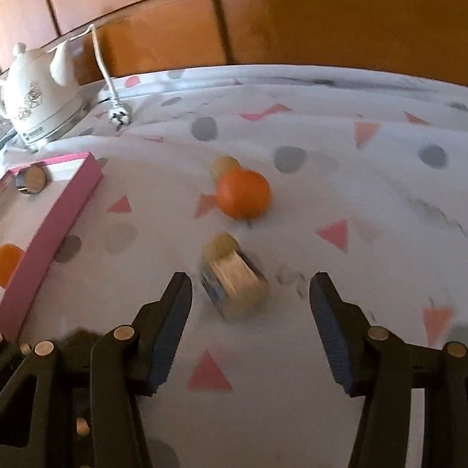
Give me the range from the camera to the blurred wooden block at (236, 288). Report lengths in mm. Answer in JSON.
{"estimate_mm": 142}
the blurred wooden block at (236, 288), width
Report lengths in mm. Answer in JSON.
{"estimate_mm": 31}
